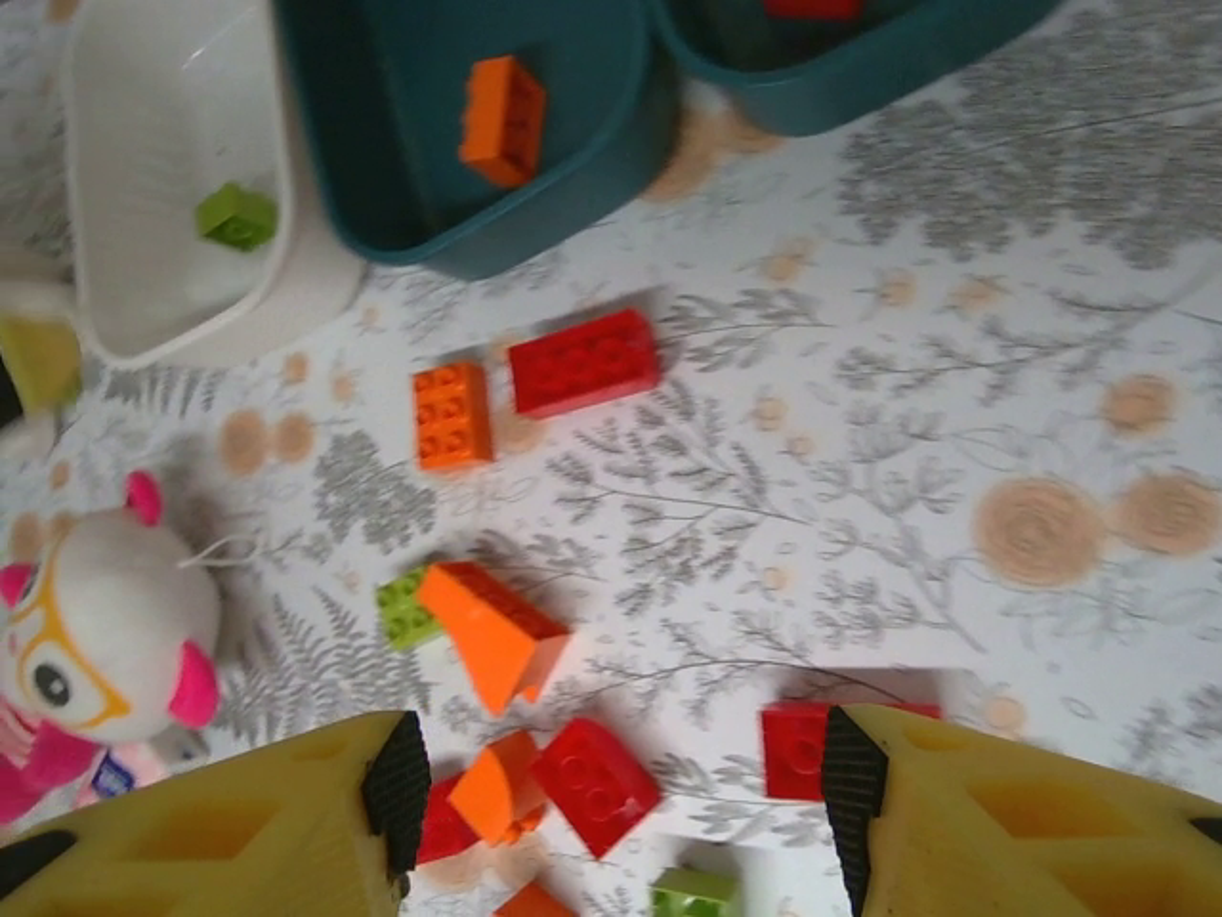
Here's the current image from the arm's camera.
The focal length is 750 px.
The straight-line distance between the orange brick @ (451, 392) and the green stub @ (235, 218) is 7 in.
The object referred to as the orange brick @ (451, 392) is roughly 2 in long.
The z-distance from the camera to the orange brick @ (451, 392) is 14 in.
